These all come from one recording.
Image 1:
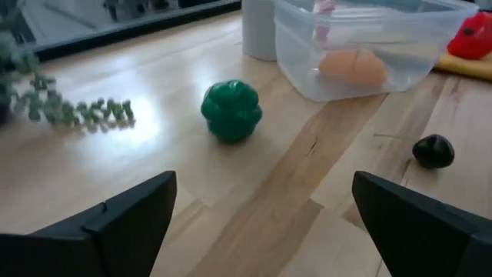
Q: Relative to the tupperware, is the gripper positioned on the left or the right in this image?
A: left
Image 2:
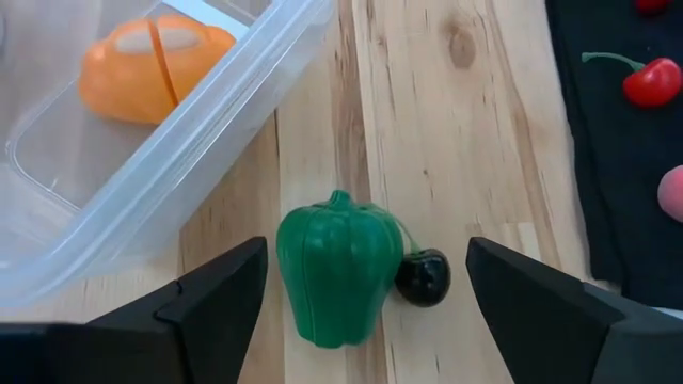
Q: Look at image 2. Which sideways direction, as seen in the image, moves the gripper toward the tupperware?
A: left
